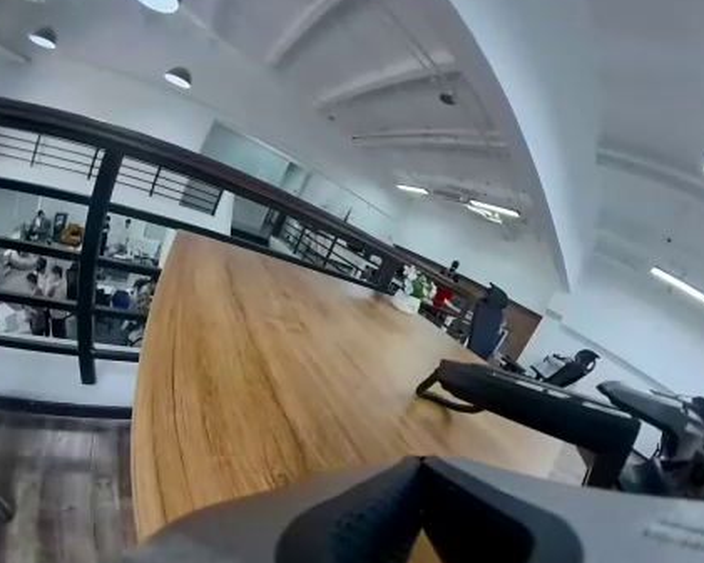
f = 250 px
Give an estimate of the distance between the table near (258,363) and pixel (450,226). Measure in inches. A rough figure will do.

248 inches

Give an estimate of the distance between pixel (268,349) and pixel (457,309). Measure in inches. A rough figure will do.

97 inches

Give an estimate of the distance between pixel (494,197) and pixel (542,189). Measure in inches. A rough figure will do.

132 inches

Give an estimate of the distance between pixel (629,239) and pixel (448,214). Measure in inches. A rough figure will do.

157 inches

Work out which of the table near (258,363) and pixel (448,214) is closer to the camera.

the table near (258,363)

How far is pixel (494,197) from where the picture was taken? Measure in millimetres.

4750 millimetres

